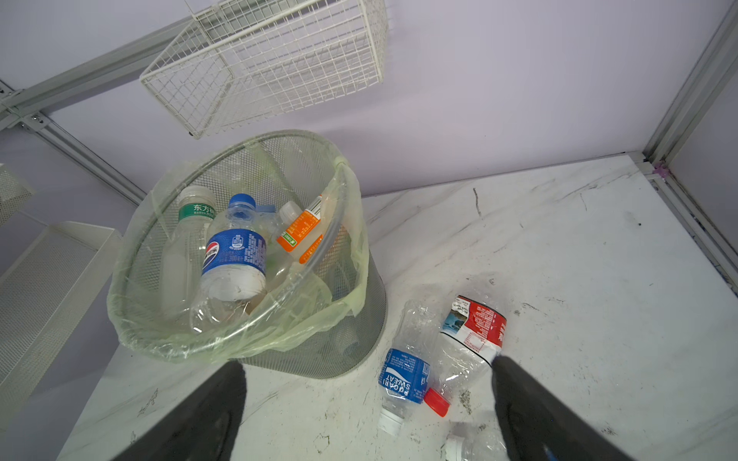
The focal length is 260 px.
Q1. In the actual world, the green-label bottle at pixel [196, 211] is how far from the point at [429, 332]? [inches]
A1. 14.5 in

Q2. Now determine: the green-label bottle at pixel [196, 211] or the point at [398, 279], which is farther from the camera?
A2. The point at [398, 279]

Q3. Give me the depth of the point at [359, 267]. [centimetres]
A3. 25.2 cm

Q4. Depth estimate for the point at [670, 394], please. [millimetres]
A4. 304 mm

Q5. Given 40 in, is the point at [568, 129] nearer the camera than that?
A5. Yes

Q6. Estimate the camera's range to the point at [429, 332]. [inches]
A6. 16.3 in

